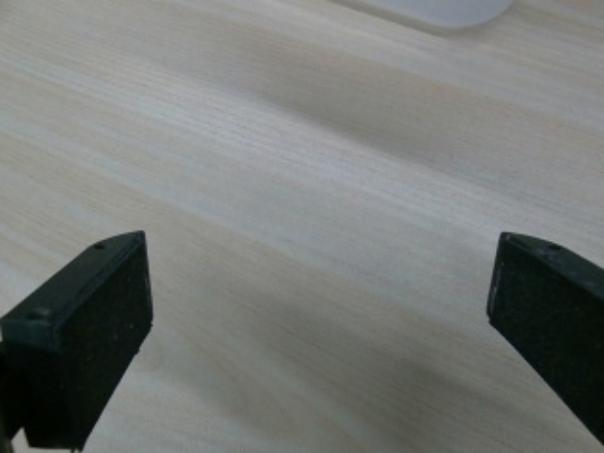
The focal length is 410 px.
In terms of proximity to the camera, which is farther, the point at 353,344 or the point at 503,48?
the point at 503,48

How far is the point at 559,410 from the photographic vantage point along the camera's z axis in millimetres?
118

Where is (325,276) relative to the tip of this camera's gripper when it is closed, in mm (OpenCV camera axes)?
(4, 10, 21)

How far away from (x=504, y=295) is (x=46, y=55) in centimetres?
19.5

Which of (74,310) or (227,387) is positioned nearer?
(74,310)

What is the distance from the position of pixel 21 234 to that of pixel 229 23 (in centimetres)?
11.6

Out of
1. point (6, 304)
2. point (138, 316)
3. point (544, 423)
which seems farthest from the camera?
point (6, 304)

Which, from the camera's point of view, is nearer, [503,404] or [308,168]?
[503,404]

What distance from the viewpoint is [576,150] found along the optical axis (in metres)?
0.140

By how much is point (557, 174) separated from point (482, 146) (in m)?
0.025

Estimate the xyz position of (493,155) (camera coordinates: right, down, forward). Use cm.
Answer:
(6.5, -2.4, 14.2)

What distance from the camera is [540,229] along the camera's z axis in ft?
0.438

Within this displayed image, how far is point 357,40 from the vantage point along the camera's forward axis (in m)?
0.160

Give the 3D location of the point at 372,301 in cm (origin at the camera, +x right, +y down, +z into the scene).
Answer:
(2.2, 2.3, 13.0)

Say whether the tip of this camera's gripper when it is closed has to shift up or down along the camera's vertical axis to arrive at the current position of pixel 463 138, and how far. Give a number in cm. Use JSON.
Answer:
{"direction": "up", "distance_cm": 3.7}

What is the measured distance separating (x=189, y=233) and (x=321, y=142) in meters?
0.057

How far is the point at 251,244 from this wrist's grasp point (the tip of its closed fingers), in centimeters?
3.4

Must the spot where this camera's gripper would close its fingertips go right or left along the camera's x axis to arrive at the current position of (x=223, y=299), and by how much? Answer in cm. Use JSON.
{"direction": "left", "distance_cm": 3.0}

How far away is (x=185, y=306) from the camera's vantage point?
134mm

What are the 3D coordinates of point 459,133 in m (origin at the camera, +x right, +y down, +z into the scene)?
(0.055, -0.033, 0.145)

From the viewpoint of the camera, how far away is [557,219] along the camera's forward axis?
0.440ft

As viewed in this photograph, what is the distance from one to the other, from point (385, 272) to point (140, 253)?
77 millimetres

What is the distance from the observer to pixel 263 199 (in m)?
0.143

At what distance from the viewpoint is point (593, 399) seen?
70 millimetres

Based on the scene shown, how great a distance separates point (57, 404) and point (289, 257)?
0.084 meters

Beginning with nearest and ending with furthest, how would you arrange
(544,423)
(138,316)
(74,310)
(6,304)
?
(74,310) → (138,316) → (544,423) → (6,304)

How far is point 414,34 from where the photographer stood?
159mm
